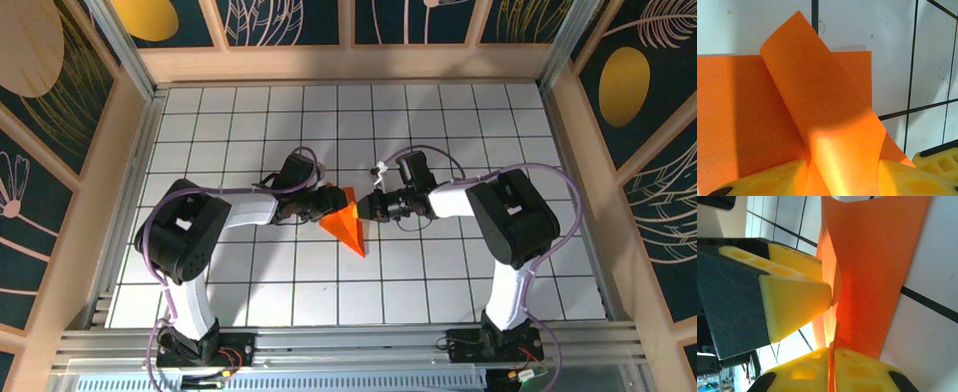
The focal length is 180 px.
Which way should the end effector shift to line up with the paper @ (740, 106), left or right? left
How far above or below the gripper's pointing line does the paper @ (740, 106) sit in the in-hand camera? up 1.5 inches
